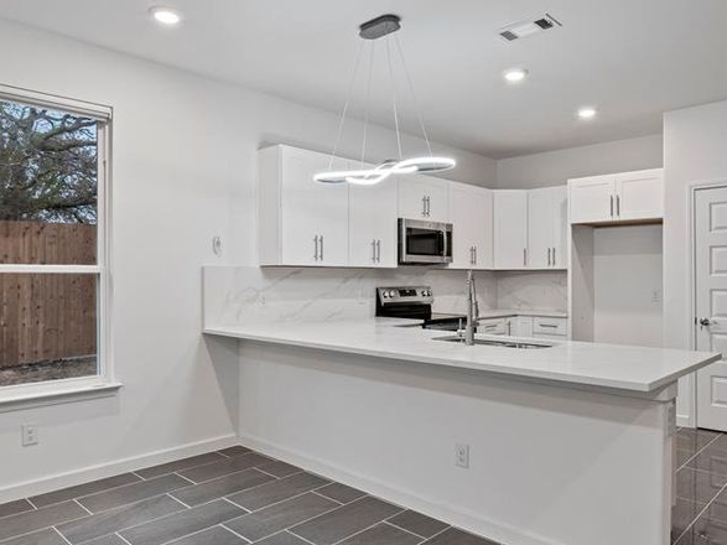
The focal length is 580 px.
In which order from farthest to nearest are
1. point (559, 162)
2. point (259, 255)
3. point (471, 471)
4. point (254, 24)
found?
point (559, 162), point (259, 255), point (254, 24), point (471, 471)

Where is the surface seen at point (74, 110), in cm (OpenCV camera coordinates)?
(-169, -95, 358)

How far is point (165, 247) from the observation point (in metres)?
3.89

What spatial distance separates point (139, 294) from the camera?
3.77 metres

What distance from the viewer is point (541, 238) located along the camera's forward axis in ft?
19.1

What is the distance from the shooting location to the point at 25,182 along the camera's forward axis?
11.2ft

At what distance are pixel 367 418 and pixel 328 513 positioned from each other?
0.54 metres

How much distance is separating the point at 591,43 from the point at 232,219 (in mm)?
2602

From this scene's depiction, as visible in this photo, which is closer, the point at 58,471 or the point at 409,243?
the point at 58,471

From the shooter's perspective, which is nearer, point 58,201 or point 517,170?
point 58,201

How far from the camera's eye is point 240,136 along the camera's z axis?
430cm

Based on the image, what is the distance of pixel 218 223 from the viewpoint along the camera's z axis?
13.6 feet

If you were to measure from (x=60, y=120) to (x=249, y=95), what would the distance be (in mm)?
1303

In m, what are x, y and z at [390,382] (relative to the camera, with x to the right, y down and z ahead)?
(0.15, 0.59, 3.07)

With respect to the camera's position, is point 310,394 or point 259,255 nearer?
point 310,394

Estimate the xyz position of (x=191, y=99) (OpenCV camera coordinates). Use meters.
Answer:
(-1.15, -1.16, 4.05)

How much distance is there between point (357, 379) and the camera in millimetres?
3273

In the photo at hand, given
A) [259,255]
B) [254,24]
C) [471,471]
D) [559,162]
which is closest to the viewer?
[471,471]

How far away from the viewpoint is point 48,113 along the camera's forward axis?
11.6 feet

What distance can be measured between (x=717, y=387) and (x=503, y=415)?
2816mm

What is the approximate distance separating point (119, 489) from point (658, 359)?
2986 mm

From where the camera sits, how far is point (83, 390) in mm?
3495

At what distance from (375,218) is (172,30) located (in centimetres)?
209
